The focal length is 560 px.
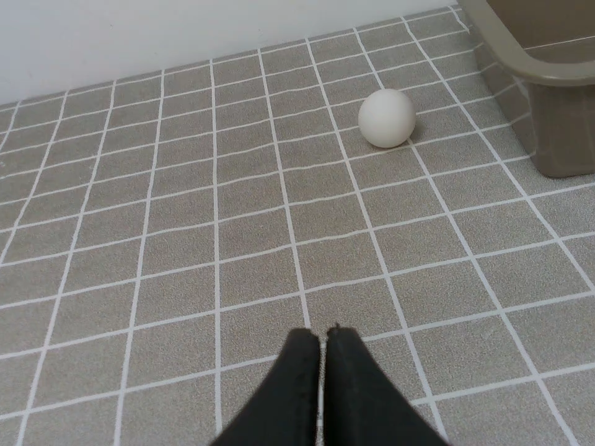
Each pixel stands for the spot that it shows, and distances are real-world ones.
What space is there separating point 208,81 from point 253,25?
0.244 ft

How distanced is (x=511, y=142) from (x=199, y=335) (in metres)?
0.243

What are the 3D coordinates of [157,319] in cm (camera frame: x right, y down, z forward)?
(-7.8, 5.4, 31.3)

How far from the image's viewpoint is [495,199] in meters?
0.339

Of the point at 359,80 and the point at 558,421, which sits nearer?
the point at 558,421

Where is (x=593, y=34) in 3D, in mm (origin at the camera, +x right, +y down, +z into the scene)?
(240, -153, 453)

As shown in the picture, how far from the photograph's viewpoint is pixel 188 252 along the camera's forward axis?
351mm

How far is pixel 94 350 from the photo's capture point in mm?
303

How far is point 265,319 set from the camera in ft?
0.980

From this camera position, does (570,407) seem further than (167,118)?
No

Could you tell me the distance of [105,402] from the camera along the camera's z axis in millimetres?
276

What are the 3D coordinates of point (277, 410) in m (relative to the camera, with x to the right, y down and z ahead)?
(-0.003, 0.028, 0.082)

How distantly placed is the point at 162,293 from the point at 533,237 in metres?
0.214

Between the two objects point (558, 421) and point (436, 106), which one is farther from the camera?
point (436, 106)

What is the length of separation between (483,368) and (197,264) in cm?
17.4

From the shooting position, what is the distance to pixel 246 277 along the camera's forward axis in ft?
1.067

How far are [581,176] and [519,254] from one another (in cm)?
8.0

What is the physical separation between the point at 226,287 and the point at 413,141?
0.175 m

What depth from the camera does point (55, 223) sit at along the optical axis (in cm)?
39.8

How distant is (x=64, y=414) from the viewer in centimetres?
27.5

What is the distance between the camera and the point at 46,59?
0.548m

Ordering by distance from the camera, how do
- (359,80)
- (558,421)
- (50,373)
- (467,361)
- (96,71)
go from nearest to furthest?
(558,421) < (467,361) < (50,373) < (359,80) < (96,71)

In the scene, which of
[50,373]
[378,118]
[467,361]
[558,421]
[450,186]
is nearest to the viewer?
[558,421]
